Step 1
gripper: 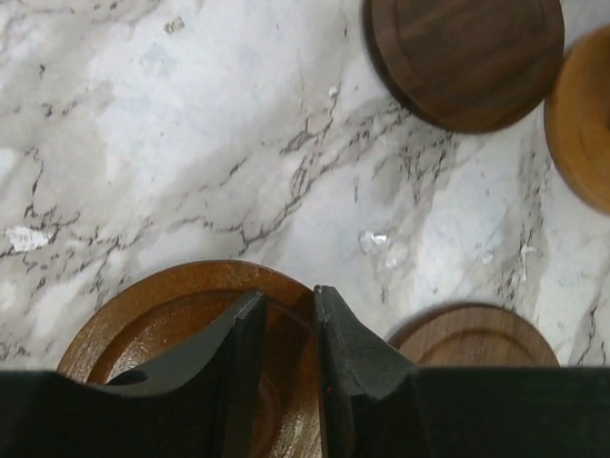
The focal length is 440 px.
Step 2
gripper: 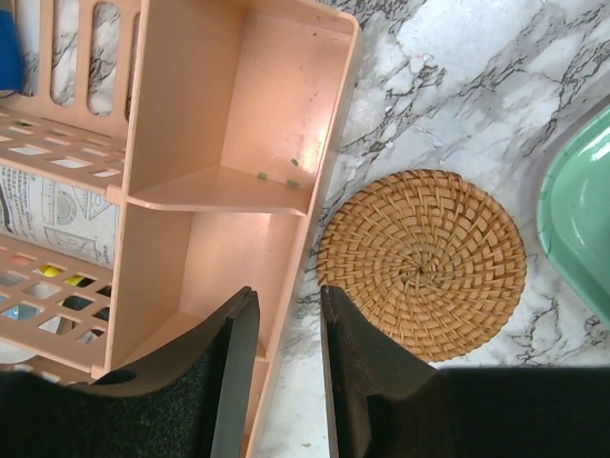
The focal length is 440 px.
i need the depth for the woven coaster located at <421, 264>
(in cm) About 22.8 cm.
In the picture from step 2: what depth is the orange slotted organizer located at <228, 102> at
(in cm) About 22.8 cm.
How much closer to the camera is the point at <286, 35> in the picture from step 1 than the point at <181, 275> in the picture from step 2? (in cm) 6.7 cm.
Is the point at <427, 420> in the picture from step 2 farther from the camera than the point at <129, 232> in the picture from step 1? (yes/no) No.
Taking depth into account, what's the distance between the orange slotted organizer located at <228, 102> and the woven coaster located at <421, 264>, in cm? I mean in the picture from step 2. About 13.1 cm.
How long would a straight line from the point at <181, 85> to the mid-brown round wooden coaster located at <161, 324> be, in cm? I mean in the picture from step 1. About 8.5 cm.
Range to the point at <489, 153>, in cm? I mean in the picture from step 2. About 21.2 cm.
